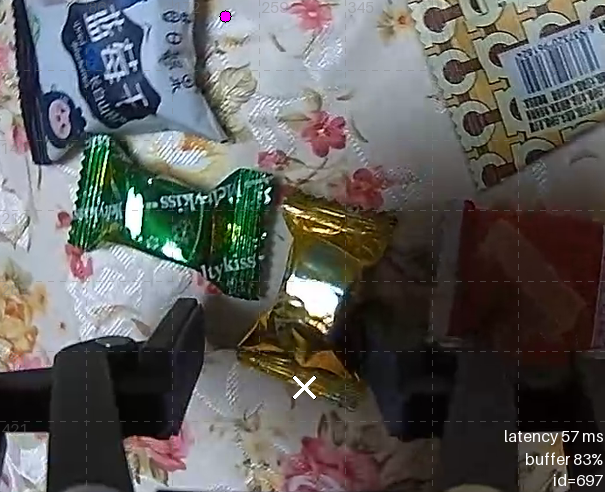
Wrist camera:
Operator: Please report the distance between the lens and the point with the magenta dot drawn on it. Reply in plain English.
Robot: Roughly 0.17 m.
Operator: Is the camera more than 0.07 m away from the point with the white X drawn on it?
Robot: Yes.
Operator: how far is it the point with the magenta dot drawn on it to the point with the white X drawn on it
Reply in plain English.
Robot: It comes to 0.10 m.
